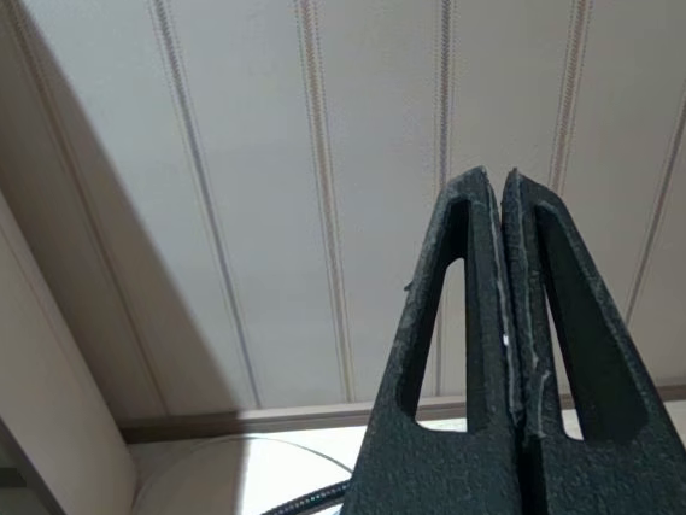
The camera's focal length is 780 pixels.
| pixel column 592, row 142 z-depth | 85.5 centimetres |
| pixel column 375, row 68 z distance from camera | 79.4 centimetres |
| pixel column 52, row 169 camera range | 89.5 centimetres |
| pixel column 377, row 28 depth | 75.7 centimetres |
